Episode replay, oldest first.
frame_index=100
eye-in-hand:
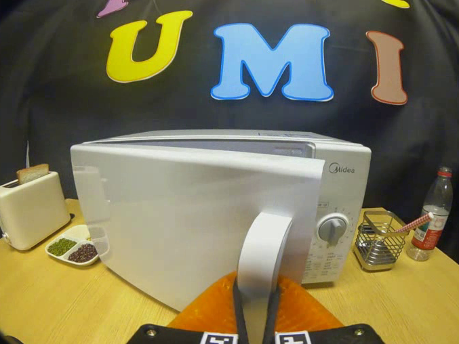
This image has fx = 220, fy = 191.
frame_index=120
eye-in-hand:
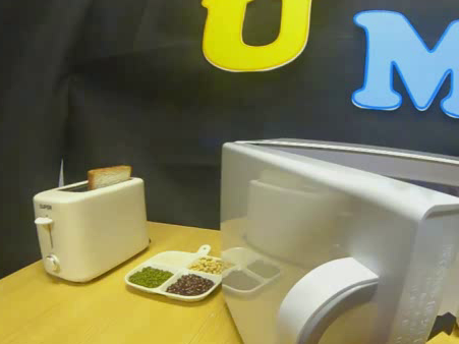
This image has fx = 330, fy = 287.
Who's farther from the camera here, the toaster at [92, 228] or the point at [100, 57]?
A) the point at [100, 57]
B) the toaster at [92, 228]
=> A)
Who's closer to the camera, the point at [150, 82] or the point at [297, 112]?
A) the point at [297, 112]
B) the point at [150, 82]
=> A)
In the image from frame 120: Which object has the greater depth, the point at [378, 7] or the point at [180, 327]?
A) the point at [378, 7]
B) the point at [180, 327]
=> A)
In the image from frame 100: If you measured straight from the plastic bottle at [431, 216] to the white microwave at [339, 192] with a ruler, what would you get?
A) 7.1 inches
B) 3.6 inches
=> A)
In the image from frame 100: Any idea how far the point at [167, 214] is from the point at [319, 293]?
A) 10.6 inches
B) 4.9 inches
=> A)
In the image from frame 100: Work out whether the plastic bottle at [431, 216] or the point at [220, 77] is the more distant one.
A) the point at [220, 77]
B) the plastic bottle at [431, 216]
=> A)
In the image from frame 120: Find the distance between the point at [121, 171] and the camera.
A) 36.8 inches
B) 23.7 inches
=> B)
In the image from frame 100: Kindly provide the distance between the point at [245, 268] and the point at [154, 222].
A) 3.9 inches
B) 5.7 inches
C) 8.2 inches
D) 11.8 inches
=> A)
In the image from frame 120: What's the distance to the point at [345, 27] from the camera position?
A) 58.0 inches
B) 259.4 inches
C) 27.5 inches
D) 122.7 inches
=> C)
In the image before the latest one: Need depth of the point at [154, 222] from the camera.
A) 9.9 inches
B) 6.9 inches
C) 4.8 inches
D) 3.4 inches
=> B)
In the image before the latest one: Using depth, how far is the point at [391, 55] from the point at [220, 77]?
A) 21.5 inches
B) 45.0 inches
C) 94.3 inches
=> A)
